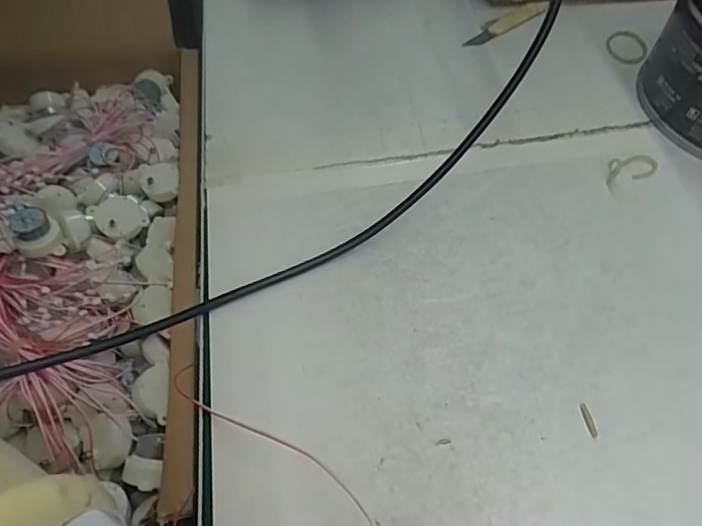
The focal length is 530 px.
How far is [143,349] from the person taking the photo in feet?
1.19

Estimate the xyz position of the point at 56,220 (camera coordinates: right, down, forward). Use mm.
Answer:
(-217, -32, 389)

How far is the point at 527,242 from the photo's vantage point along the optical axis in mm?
273

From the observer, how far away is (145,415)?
334mm

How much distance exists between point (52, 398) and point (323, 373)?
188 mm

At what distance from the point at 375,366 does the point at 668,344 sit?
0.443ft

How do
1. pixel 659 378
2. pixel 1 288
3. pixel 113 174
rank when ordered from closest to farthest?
pixel 659 378, pixel 1 288, pixel 113 174

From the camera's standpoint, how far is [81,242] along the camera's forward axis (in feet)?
1.28

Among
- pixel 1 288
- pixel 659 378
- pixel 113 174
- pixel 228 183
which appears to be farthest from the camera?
pixel 113 174

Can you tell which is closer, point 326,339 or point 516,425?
point 516,425

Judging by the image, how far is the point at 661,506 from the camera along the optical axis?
206mm

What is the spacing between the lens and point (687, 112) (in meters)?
0.30

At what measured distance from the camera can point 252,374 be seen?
24.0 cm

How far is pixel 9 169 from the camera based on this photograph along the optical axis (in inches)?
16.31

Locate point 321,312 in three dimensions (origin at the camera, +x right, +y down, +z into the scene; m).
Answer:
(-0.014, 0.024, 0.254)

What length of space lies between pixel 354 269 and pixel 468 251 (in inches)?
2.34

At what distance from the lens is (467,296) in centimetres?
25.9

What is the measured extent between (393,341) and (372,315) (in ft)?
0.05

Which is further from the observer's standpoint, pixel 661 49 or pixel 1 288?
pixel 1 288

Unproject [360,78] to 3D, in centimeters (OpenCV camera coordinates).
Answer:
(0.6, -12.4, 35.3)

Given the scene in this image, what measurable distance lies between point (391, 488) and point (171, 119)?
0.40 m

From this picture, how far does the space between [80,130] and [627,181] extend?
423mm

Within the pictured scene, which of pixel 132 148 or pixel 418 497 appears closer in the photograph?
pixel 418 497
